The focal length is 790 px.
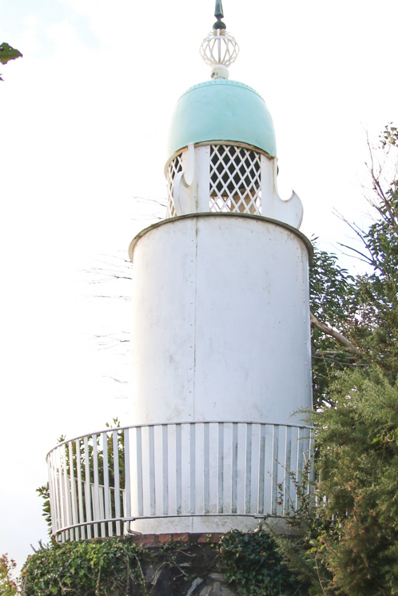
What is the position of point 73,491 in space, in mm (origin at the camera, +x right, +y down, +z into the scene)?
(-1239, 1920, 7839)

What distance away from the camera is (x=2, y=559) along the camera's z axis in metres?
10.1

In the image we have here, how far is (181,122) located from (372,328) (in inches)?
131

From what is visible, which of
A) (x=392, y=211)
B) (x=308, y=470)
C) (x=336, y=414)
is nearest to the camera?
(x=336, y=414)

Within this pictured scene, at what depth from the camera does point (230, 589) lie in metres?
6.72

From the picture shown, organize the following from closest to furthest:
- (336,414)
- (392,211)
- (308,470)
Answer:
1. (336,414)
2. (308,470)
3. (392,211)

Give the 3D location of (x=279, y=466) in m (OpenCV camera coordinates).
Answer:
(0.78, 1.63, 7.54)

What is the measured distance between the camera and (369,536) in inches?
197

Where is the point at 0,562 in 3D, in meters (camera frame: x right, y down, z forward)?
(-2.50, 3.35, 10.02)

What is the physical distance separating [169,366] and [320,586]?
125 inches

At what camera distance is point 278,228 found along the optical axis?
349 inches

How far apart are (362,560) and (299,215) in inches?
197

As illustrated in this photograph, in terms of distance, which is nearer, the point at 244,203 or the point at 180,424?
the point at 180,424

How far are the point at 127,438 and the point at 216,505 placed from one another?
1071 mm

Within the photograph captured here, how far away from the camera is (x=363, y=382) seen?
5506mm

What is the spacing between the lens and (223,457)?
24.6ft

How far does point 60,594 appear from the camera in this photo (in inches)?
291

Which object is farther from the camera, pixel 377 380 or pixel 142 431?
pixel 142 431

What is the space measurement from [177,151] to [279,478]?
4.06 m

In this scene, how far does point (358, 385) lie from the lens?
231 inches

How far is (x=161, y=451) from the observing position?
7.90 metres

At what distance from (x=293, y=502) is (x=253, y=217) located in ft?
10.2

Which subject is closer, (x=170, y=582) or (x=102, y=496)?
(x=170, y=582)
